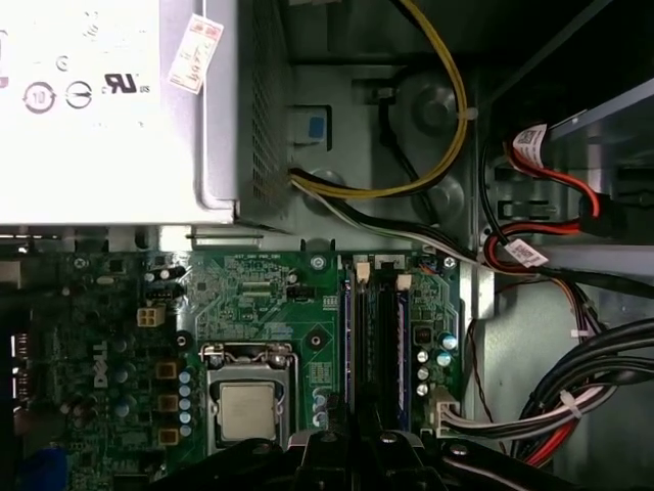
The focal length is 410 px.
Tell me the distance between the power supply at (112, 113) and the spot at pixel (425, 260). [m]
0.175

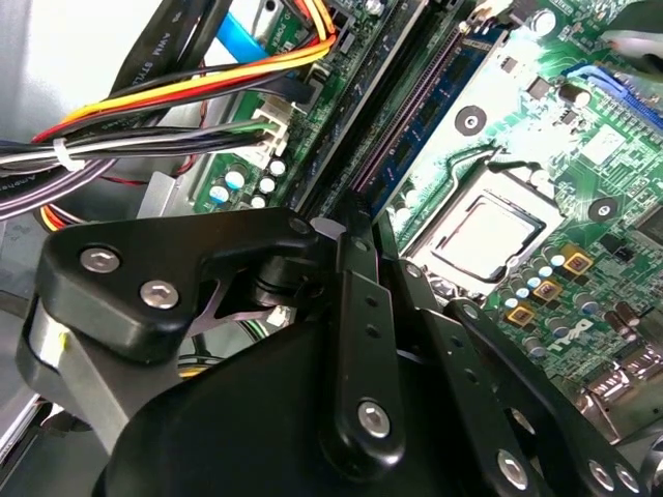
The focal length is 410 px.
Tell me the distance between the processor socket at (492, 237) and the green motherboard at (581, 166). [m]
0.045

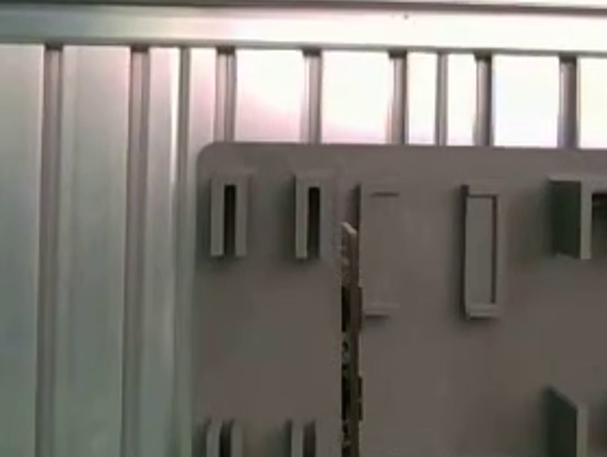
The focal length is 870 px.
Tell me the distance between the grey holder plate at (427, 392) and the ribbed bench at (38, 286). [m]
0.183

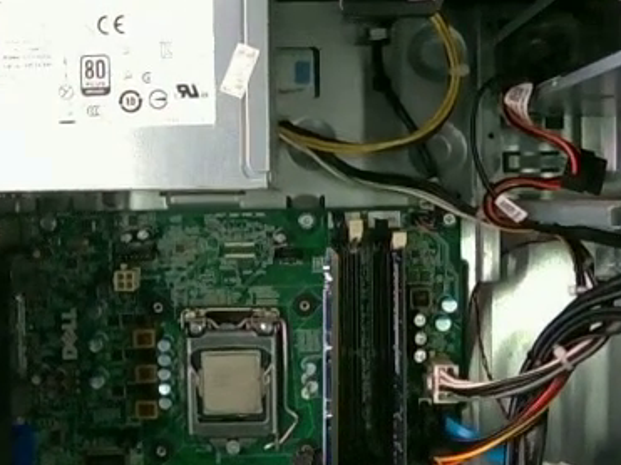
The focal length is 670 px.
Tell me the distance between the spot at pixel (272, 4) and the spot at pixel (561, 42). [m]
0.127

